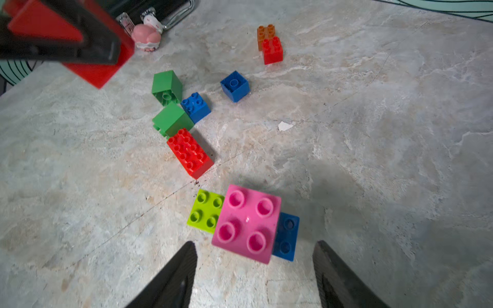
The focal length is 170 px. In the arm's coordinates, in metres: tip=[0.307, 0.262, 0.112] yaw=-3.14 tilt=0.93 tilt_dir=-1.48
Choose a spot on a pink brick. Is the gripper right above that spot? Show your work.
Pink brick: pixel (248, 221)
Where the gripper would land: (253, 250)
Error right in the image: about -0.004 m
Error up in the image: about 0.015 m
Image right, in the arm's axes = (cos(yaw), sin(yaw)) = (cos(-3.14), sin(-3.14)) = (-1.000, -0.002)
Image up, in the arm's axes = (-sin(yaw), cos(yaw)) = (0.002, -1.000)
Move = error right * image right + error up * image up = -0.004 * (-1.000, -0.002) + 0.015 * (0.002, -1.000) = (0.004, -0.015) m
Goal = tip + move = (0.307, 0.262) + (0.004, -0.015) = (0.311, 0.247) m
Length of the move = sqrt(0.004^2 + (-0.015)^2) = 0.016 m
Lined up (within 0.02 m)? 0.016 < 0.02, so yes
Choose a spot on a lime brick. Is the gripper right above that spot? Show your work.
Lime brick: pixel (205, 210)
Where the gripper would land: (253, 250)
Error right in the image: about -0.050 m
Error up in the image: about 0.029 m
Image right, in the arm's axes = (cos(yaw), sin(yaw)) = (cos(-3.14), sin(-3.14)) = (-1.000, -0.002)
Image up, in the arm's axes = (-sin(yaw), cos(yaw)) = (0.002, -1.000)
Move = error right * image right + error up * image up = -0.050 * (-1.000, -0.002) + 0.029 * (0.002, -1.000) = (0.050, -0.029) m
Goal = tip + move = (0.307, 0.262) + (0.050, -0.029) = (0.357, 0.233) m
Length of the move = sqrt(0.050^2 + (-0.029)^2) = 0.058 m
Lined up (within 0.02 m)? 0.058 >= 0.02, so no
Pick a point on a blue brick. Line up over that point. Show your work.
Blue brick: pixel (286, 237)
Where the gripper would land: (253, 250)
Error right in the image: about 0.023 m
Error up in the image: about 0.009 m
Image right, in the arm's axes = (cos(yaw), sin(yaw)) = (cos(-3.14), sin(-3.14)) = (-1.000, -0.002)
Image up, in the arm's axes = (-sin(yaw), cos(yaw)) = (0.002, -1.000)
Move = error right * image right + error up * image up = 0.023 * (-1.000, -0.002) + 0.009 * (0.002, -1.000) = (-0.023, -0.009) m
Goal = tip + move = (0.307, 0.262) + (-0.023, -0.009) = (0.284, 0.253) m
Length of the move = sqrt((-0.023)^2 + (-0.009)^2) = 0.025 m
Already lined up (within 0.02 m)? 0.025 >= 0.02, so no
